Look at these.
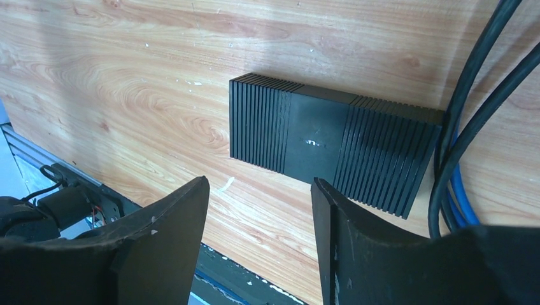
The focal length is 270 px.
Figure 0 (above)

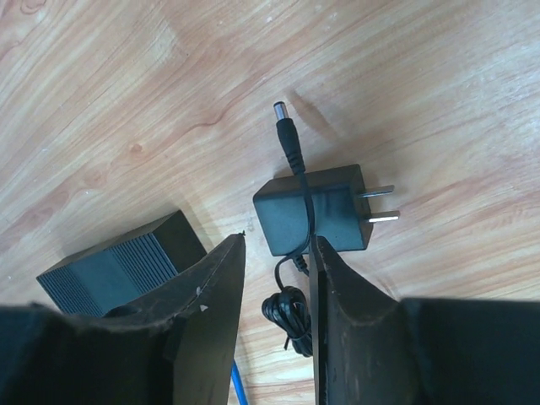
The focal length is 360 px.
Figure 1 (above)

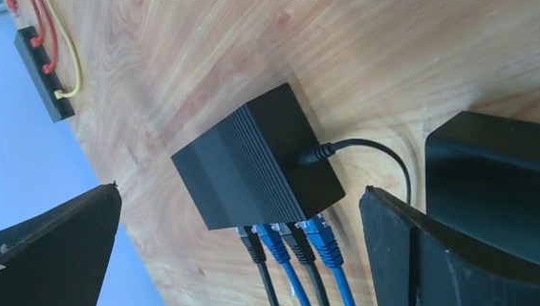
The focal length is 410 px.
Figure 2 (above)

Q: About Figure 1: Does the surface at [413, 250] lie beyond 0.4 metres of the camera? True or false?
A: false
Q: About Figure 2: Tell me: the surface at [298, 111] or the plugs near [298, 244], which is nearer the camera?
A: The surface at [298, 111] is closer to the camera.
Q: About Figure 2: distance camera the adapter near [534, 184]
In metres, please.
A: It's 0.108 metres away.
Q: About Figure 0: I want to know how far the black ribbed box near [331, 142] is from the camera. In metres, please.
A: It's roughly 0.178 metres from the lens.
